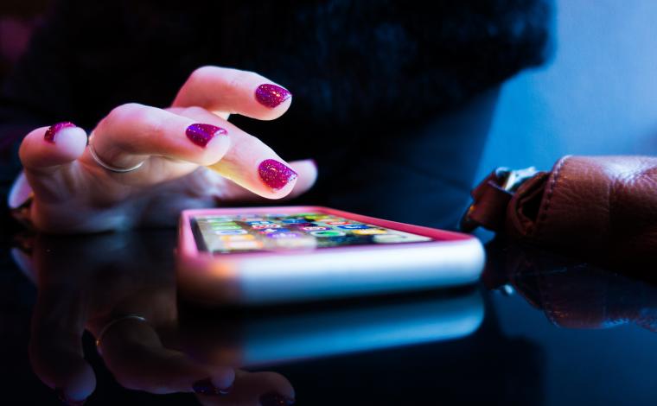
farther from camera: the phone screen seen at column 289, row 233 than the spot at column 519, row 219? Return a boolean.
False

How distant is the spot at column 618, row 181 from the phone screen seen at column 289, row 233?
13 centimeters.

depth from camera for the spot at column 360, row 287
17 centimeters.

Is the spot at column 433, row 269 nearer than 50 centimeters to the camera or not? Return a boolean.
True

